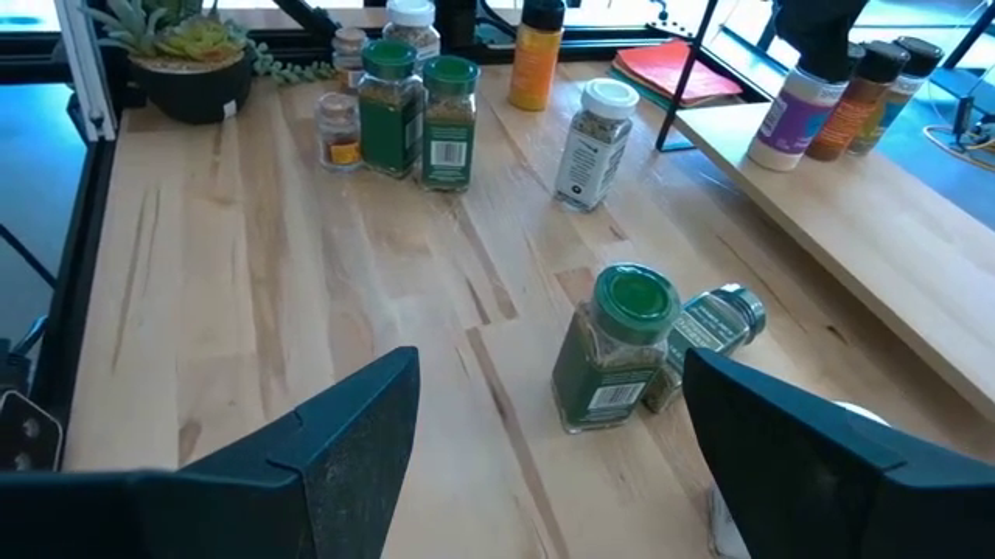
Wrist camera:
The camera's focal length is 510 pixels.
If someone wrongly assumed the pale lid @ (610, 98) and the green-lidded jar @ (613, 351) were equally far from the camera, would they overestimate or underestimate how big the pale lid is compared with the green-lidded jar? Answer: underestimate
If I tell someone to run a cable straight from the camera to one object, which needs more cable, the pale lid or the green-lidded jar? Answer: the pale lid
